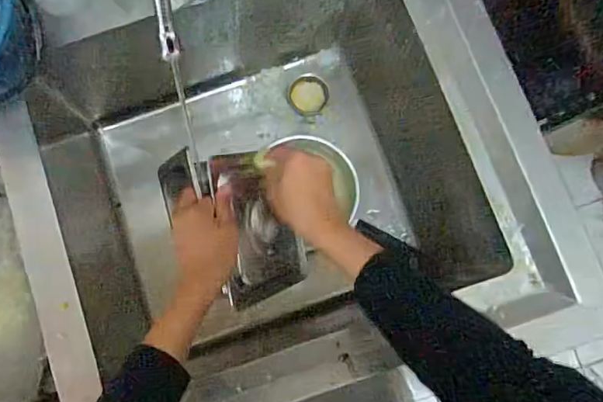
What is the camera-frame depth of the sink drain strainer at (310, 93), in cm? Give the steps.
Opposite edges: (286, 96), (329, 96)
True size across the view ~ 7.8 cm
Size in the image = 329 - 286 = 43 px
Focal length ~ 480 px
Depth = focal length * true size / size in the image = 480 * 7.8 / 43 = 87.1 cm
